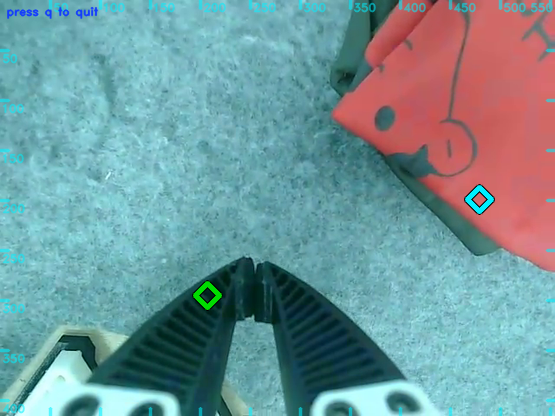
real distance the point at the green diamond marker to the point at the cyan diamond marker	5.4 in
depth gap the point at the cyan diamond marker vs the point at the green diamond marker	2.7 in
